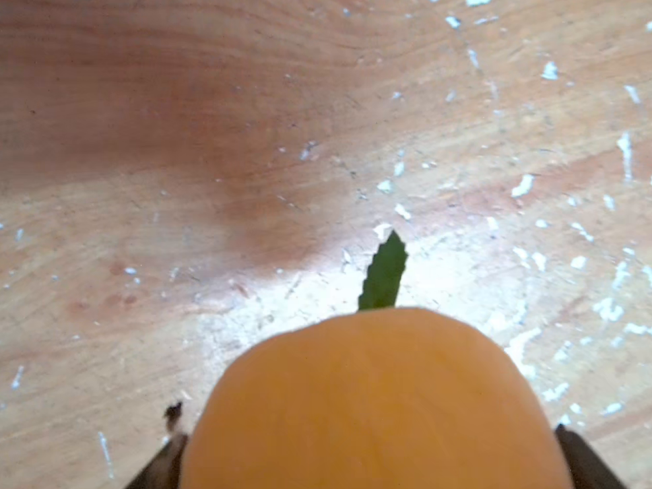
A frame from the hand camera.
(1) Tell me the distance from the viewpoint to the point at (619, 328).
a: 124 millimeters
b: 217 millimeters
c: 41 millimeters
d: 71 millimeters
Solution: b
(2) Distance from camera to the point at (119, 429) minus distance to the point at (499, 10): what is it, in mm?
Solution: 26 millimeters.
(3) How far away from the viewer does the point at (87, 171) sit?
a: 76 millimeters
b: 146 millimeters
c: 40 millimeters
d: 282 millimeters
Solution: b
(4) what is distance of the point at (65, 269) to the camera
a: 313 millimeters
b: 156 millimeters
Solution: b
